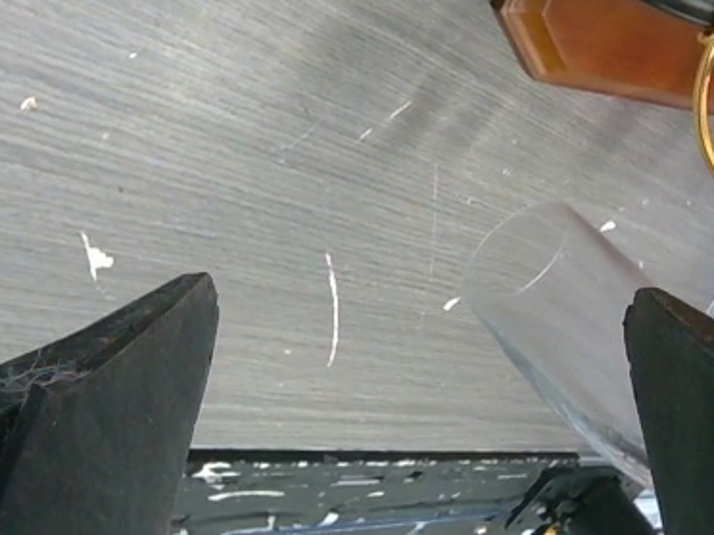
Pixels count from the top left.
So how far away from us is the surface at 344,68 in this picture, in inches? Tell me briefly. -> The depth of the surface at 344,68 is 10.9in.
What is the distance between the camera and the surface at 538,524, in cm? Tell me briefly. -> Along the camera's viewing axis, the surface at 538,524 is 68.1cm out.
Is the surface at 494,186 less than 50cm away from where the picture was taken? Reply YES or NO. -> YES
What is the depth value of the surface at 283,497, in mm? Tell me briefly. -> The depth of the surface at 283,497 is 456mm.
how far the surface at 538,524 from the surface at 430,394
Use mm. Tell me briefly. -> A string stretched from the surface at 538,524 to the surface at 430,394 would measure 297mm.
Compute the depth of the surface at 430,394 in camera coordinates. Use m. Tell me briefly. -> In camera coordinates, the surface at 430,394 has a depth of 0.457m.
